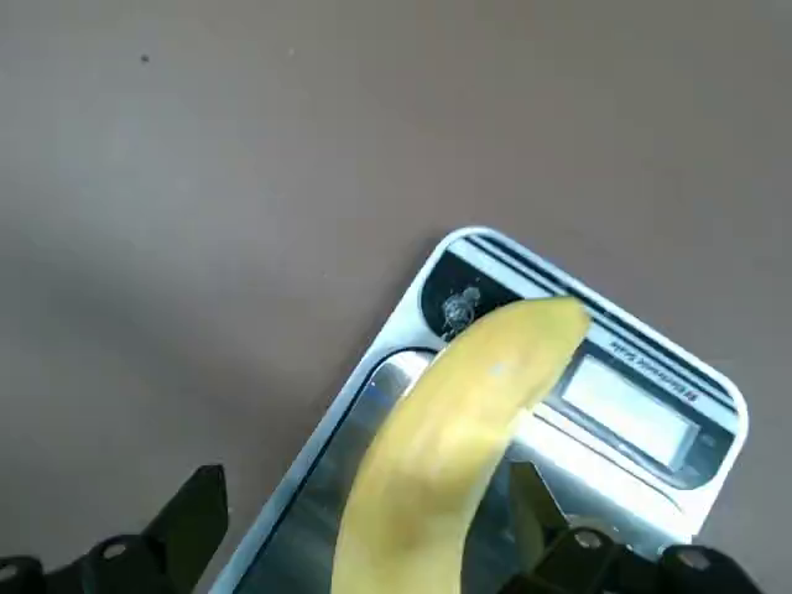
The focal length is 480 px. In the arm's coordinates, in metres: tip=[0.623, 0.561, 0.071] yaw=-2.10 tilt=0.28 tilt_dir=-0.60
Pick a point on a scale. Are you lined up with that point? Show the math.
Scale: pixel (620, 415)
Going straight down, the gripper lands at: (371, 466)
Offset right in the picture: about 0.098 m
Offset up in the picture: about 0.013 m
Picture right, in the arm's axes = (cos(yaw), sin(yaw)) = (cos(-2.10), sin(-2.10)) = (-0.505, -0.863)
Picture up, in the arm's axes = (-sin(yaw), cos(yaw)) = (0.863, -0.505)
Move = offset right * picture right + offset up * picture up = 0.098 * (-0.505, -0.863) + 0.013 * (0.863, -0.505) = (-0.038, -0.091) m
New position = tip + move = (0.623, 0.561) + (-0.038, -0.091) = (0.585, 0.470) m
Distance to move = sqrt((-0.038)^2 + (-0.091)^2) = 0.099 m
Lined up (within 0.02 m)? 0.099 >= 0.02, so no
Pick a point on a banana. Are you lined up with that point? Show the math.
Banana: pixel (451, 458)
Going straight down, the gripper lands at: (371, 466)
Offset right in the picture: about 0.026 m
Offset up in the picture: about 0.003 m
Picture right, in the arm's axes = (cos(yaw), sin(yaw)) = (cos(-2.10), sin(-2.10)) = (-0.505, -0.863)
Picture up, in the arm's axes = (-sin(yaw), cos(yaw)) = (0.863, -0.505)
Move = offset right * picture right + offset up * picture up = 0.026 * (-0.505, -0.863) + 0.003 * (0.863, -0.505) = (-0.011, -0.024) m
New position = tip + move = (0.623, 0.561) + (-0.011, -0.024) = (0.612, 0.537) m
Distance to move = sqrt((-0.011)^2 + (-0.024)^2) = 0.026 m
Lined up (within 0.02 m)? 0.026 >= 0.02, so no
